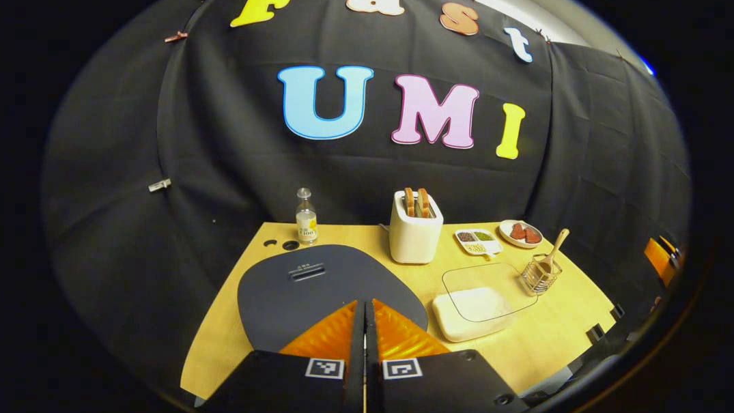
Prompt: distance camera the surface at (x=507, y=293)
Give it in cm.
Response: 45.7 cm, roughly.

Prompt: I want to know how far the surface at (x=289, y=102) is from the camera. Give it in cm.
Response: Depth: 61.8 cm.

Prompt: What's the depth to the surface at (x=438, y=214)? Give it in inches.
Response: Around 22.4 in.

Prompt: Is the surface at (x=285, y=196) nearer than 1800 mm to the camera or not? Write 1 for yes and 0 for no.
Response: 1

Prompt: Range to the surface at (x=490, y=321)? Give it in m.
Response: Approximately 0.349 m.

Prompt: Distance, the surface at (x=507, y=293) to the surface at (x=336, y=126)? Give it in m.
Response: I'd say 0.785 m.

